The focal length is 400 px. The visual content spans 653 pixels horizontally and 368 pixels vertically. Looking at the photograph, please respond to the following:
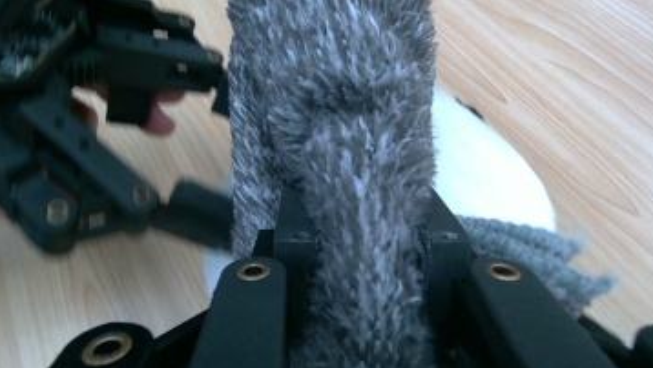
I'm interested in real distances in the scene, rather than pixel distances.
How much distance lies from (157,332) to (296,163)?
180 millimetres

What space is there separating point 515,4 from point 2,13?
1.017 ft

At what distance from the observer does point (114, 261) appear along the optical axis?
0.240 meters

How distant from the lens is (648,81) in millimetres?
255

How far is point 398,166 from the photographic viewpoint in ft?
0.262

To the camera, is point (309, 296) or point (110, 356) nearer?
point (110, 356)

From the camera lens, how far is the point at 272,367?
0.050 meters

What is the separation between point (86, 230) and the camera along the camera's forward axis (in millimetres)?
112

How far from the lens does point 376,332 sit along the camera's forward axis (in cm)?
7.1

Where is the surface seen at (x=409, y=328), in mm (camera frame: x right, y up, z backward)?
(15, -27, -73)

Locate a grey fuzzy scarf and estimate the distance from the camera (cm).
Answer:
[338,132], 8.1 cm

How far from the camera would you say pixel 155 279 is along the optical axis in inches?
9.12

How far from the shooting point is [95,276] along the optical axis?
237 mm

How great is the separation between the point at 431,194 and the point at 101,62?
0.131 m

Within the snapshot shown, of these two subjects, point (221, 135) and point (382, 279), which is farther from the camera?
point (221, 135)

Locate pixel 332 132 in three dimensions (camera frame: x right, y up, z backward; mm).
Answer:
(1, 11, -81)

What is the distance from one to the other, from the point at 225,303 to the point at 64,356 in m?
0.023

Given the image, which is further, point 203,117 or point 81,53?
point 203,117
